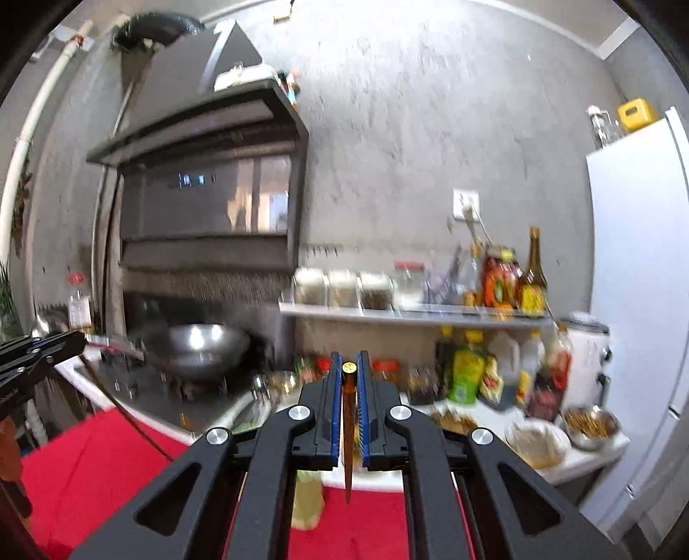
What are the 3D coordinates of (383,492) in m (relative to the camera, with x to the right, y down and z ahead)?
(0.066, 0.365, 0.387)

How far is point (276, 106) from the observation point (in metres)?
0.53

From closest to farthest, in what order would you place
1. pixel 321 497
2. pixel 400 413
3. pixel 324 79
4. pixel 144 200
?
pixel 400 413, pixel 321 497, pixel 324 79, pixel 144 200

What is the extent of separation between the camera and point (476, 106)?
2.199ft

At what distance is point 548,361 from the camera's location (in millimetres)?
564

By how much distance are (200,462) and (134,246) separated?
4.072 feet

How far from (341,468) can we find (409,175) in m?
0.80

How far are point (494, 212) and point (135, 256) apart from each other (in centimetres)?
139.8

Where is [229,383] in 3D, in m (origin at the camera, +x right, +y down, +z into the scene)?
(-0.377, 0.284, 0.755)

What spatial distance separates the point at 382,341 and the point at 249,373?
46.9 cm

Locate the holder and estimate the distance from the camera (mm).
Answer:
(308,500), 298 mm

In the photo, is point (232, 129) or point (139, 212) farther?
point (139, 212)

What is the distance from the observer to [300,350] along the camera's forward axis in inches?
33.38

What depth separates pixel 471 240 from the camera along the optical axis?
0.74 meters

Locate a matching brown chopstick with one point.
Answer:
(348,447)

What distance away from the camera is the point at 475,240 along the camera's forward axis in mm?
735

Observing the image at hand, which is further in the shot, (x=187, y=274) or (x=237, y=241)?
(x=187, y=274)

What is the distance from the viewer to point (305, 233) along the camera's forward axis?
803 millimetres

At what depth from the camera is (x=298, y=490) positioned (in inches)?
11.18
